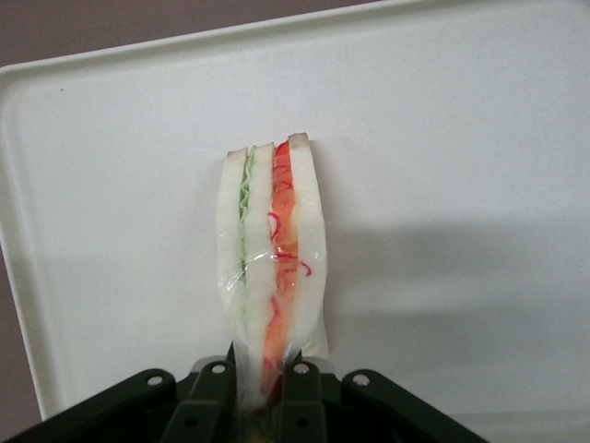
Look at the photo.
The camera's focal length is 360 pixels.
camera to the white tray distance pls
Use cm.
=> 20.4
